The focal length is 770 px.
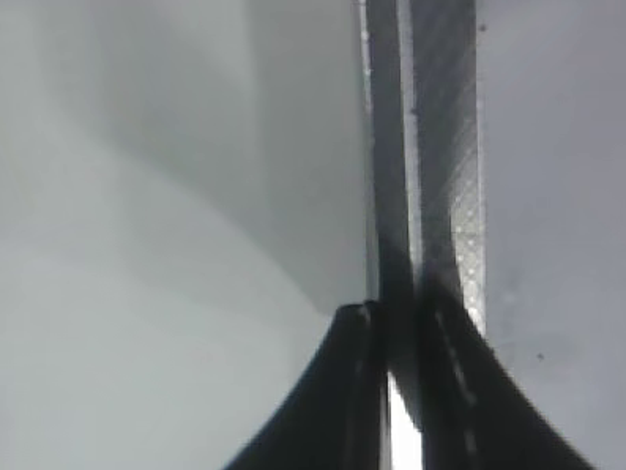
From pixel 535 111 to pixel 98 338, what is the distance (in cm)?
7.9

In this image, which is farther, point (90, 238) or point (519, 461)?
point (90, 238)

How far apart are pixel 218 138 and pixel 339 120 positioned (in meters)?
0.019

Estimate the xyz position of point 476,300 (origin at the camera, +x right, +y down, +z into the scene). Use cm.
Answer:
(2.5, 1.0, 12.0)

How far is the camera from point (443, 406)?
89 millimetres

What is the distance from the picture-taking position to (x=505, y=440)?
0.265 feet

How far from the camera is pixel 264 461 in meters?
0.080

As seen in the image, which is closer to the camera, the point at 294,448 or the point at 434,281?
the point at 294,448

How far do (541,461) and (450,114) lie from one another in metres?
0.048

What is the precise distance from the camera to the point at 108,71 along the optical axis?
0.115 metres

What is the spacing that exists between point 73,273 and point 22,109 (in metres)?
0.027

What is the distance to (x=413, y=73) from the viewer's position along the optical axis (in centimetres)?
10.4

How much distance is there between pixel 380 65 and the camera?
0.105 meters

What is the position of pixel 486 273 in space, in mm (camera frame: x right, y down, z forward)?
(27, 6, 119)

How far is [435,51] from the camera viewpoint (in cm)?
10.2

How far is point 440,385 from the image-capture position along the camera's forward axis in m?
0.093

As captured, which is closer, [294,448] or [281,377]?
[294,448]

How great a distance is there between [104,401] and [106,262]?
1.02 inches

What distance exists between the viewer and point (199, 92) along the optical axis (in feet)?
0.379

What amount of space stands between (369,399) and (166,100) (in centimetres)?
5.4

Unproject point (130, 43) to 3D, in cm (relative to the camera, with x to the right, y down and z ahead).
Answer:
(-2.6, -2.8, 11.3)
